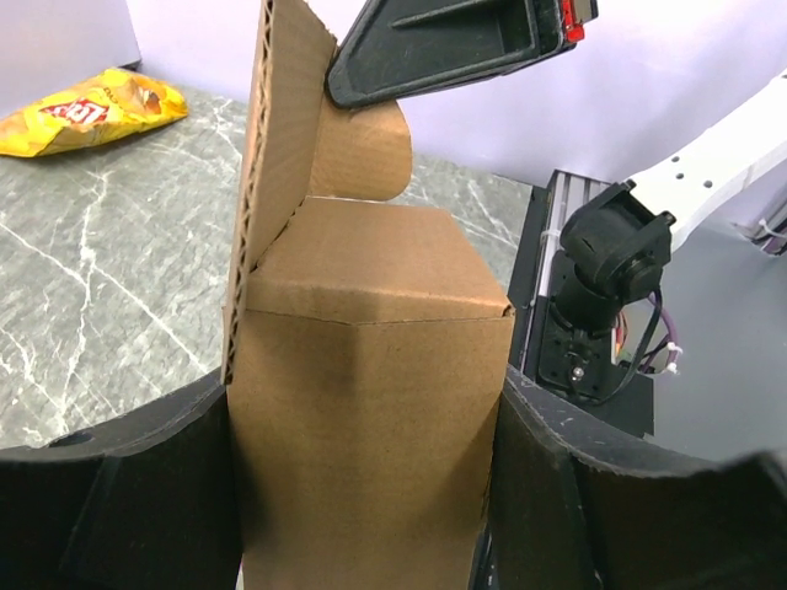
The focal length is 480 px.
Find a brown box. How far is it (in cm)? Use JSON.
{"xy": [370, 320], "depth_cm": 9.5}
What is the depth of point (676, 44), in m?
0.56
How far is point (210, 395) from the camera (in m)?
0.10
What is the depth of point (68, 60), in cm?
70.3
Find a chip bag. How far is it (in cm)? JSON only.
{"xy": [118, 103], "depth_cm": 63.1}
